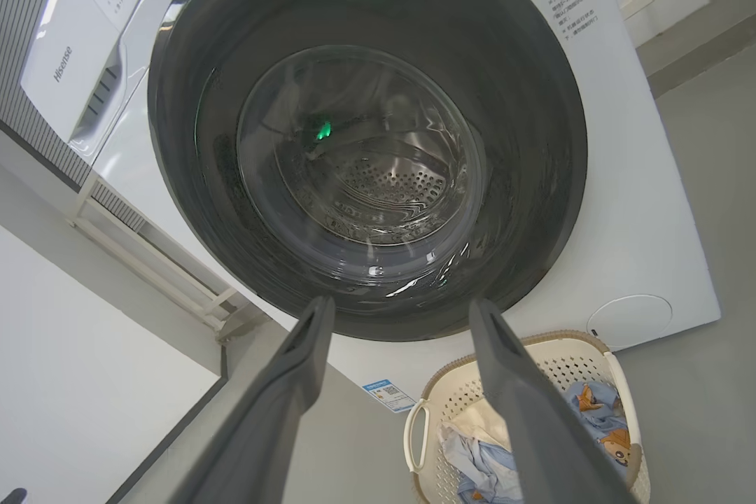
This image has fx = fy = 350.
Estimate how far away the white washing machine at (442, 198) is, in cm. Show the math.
True span ≈ 68.2 cm
Edges: (127, 198), (686, 198)
Span in pixels = 686 - 127 = 559 px
Depth = focal length * true span / span in pixels = 350 * 68.2 / 559 = 42.7 cm
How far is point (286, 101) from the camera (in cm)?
37.2
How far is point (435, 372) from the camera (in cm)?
59.8
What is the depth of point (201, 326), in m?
1.751
